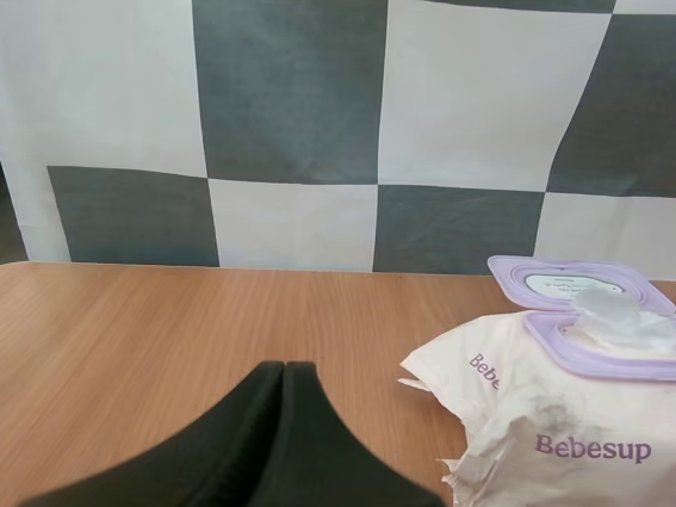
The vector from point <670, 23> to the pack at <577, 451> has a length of 31 centimetres.
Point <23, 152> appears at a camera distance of 42 centimetres.
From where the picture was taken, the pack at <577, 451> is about 21 centimetres away.
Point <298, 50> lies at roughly 38 centimetres from the camera.
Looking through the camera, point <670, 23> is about 33 centimetres away.
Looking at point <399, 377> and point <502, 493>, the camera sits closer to point <502, 493>.
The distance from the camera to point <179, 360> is 34 centimetres.
